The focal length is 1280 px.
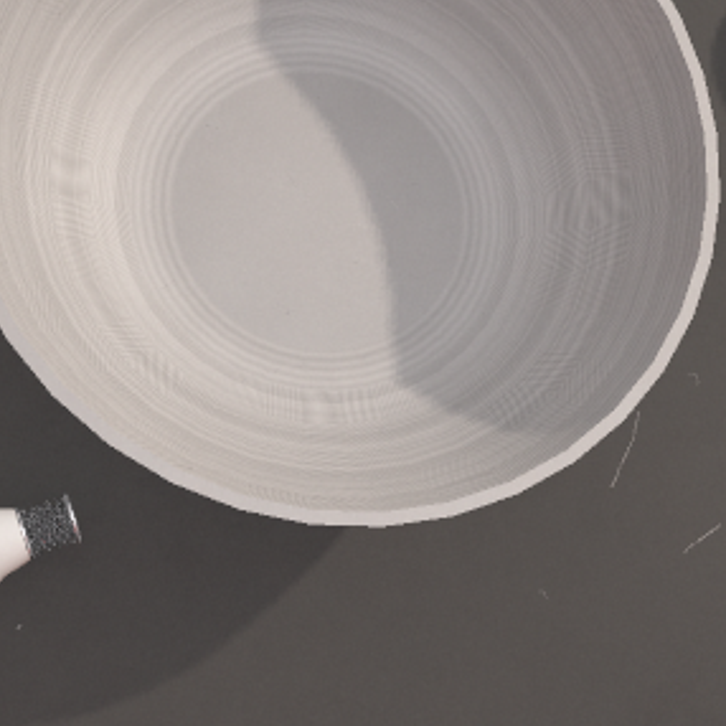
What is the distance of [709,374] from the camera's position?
0.333 m

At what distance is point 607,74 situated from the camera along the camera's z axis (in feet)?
1.044

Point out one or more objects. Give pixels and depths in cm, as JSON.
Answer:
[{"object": "bowl", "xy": [331, 156], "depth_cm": 32.5}]

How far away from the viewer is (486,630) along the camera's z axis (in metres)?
0.304

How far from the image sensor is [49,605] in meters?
0.286

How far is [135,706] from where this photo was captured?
11.17 inches

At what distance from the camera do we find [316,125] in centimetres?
32.6

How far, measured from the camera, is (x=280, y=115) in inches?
12.81

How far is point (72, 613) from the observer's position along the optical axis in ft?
0.941
